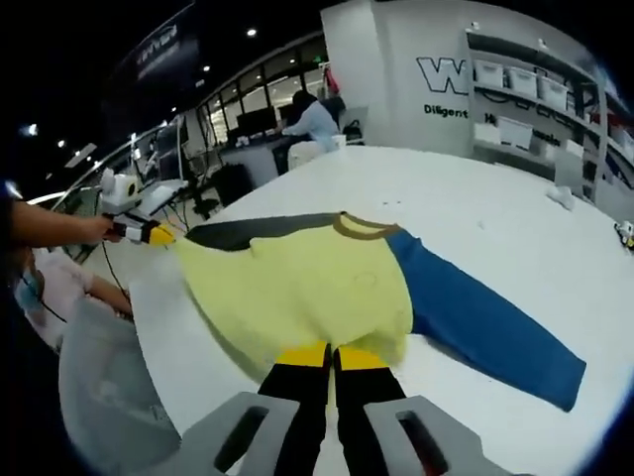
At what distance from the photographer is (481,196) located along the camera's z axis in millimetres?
453

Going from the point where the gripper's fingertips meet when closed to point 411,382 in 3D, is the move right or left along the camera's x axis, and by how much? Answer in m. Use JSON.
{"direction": "right", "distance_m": 0.077}

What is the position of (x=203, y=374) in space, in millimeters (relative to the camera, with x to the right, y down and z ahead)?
(-169, 170, 208)

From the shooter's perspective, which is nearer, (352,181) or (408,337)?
(408,337)

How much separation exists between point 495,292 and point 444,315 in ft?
0.34

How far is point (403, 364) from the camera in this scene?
0.20 meters

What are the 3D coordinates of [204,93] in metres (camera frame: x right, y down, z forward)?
(-3.462, -4.305, 3.868)

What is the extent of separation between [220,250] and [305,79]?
3774mm

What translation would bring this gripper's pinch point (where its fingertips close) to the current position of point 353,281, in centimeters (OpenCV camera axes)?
(2.5, -0.7, 17.6)

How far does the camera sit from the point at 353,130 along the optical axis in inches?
75.87

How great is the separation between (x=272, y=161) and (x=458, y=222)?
204.6 cm

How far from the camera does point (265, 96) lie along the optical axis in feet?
11.14

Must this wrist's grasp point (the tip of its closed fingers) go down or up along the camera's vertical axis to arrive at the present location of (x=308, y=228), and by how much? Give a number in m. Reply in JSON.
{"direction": "up", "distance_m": 0.096}

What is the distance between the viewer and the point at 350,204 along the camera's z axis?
1.633 ft

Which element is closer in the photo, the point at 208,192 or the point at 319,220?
the point at 319,220

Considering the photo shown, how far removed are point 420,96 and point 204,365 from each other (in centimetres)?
277.0

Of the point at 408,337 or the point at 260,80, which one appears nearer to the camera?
the point at 408,337

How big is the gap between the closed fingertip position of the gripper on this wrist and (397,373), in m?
0.12

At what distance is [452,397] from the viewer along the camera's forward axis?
15.0 cm

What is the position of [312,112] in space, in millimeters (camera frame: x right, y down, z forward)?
(-162, -1353, 1777)

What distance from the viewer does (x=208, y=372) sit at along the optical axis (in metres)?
0.21

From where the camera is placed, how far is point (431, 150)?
6.968 ft

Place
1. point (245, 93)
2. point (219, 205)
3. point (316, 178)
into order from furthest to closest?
1. point (245, 93)
2. point (219, 205)
3. point (316, 178)

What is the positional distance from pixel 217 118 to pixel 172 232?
6238 mm

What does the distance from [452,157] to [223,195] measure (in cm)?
262.0

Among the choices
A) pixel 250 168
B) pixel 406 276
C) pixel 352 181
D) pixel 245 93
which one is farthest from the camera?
pixel 245 93

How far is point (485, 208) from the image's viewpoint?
0.41m
